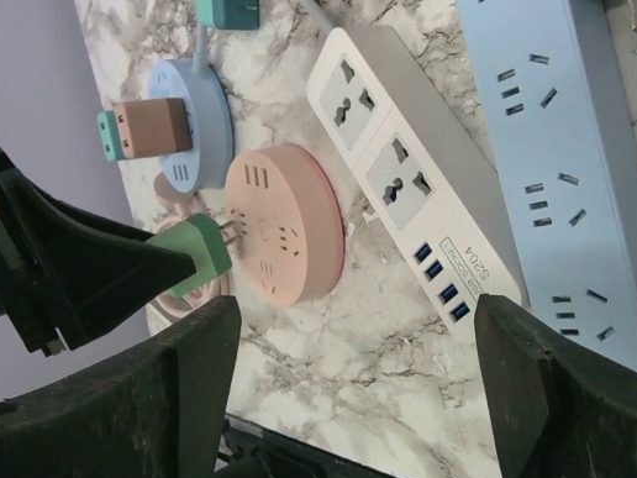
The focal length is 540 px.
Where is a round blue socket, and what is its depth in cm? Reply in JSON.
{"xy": [195, 168], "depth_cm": 42.2}
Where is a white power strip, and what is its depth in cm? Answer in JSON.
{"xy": [424, 172], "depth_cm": 23.2}
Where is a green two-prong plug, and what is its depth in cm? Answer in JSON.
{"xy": [191, 237], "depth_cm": 35.1}
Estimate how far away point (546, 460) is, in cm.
9.1
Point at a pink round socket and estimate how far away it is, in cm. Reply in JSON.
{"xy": [289, 246], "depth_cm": 33.7}
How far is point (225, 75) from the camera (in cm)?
41.3
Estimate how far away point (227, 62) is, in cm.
40.3
